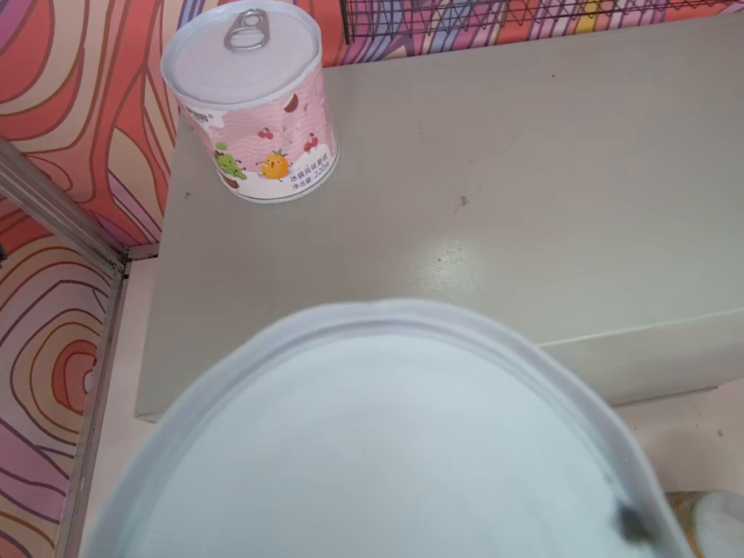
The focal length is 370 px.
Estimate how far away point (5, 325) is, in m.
0.46
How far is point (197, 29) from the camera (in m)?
0.18
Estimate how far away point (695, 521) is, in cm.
36.0
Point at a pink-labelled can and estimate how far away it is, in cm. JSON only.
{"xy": [241, 59], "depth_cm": 17.5}
